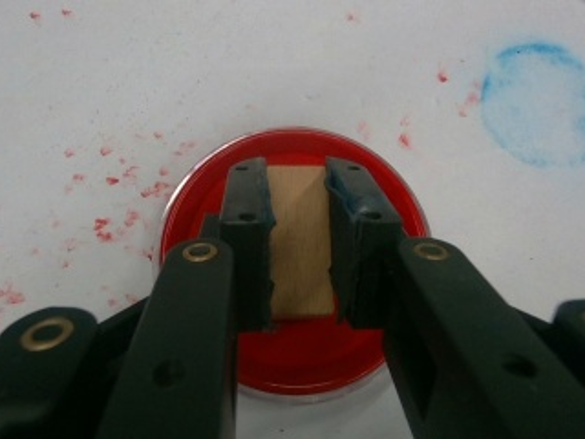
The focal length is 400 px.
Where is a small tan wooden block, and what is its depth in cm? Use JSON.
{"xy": [300, 240], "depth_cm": 10.4}
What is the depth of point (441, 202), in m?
0.131
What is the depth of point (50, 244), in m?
0.127
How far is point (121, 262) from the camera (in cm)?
12.6
